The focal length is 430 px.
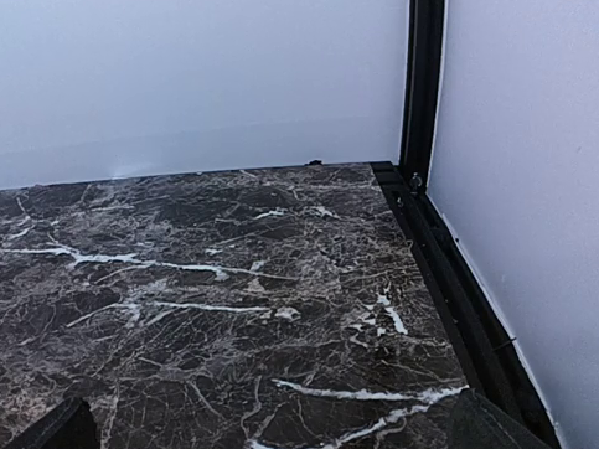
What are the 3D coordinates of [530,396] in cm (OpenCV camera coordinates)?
(15.9, 11.7, 24.7)

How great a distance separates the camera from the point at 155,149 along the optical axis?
0.472 m

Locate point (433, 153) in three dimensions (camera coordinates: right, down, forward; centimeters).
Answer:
(15.7, -8.2, 47.6)

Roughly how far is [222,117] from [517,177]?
12.33 inches

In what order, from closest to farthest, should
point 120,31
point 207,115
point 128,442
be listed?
point 128,442 < point 120,31 < point 207,115

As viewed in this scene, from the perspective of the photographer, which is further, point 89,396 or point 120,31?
point 120,31

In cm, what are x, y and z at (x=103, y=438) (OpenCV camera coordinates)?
(-10.8, 12.1, 20.1)

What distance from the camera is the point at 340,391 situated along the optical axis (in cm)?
23.3

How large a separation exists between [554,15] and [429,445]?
270 millimetres

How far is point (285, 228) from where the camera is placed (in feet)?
1.208

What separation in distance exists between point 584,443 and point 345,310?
18.7 cm

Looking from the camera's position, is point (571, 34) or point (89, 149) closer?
point (571, 34)

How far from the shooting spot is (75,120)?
1.445 feet

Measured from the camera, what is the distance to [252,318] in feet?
0.924

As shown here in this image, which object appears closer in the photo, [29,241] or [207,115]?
[29,241]

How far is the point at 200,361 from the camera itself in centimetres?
25.0

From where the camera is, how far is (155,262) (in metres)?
0.330

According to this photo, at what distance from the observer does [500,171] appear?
32.6 centimetres

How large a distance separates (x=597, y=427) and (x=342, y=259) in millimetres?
222

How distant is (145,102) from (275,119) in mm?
149

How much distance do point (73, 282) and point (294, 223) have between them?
19.5cm

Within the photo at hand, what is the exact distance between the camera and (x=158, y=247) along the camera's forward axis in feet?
1.140

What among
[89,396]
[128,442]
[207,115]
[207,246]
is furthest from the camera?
[207,115]
